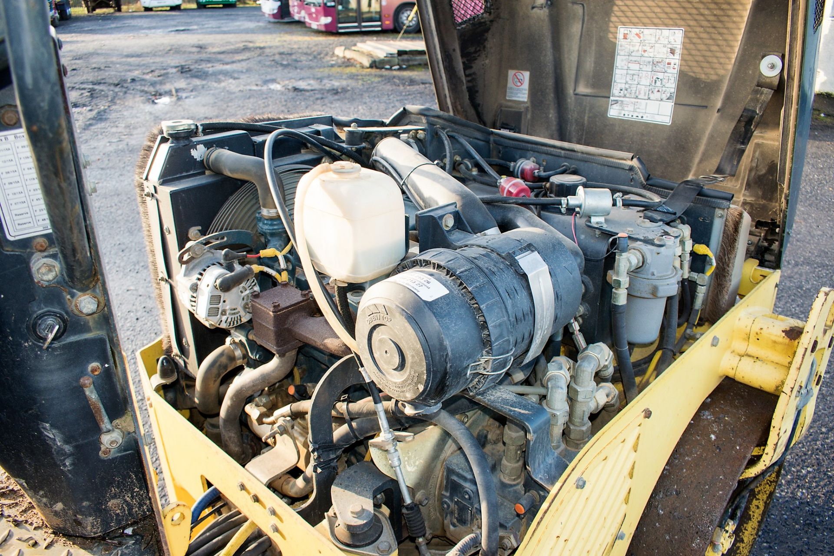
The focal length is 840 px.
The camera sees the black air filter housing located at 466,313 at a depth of one hundred seventeen centimetres.
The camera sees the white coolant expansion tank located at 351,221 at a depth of one hundred twenty-nine centimetres.
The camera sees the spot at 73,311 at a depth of one hundred twenty-two centimetres.
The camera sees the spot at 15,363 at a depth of one hundred twenty-three centimetres.
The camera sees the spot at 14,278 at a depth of one hundred nineteen centimetres.
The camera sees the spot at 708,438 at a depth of one hundred seventy-one centimetres.
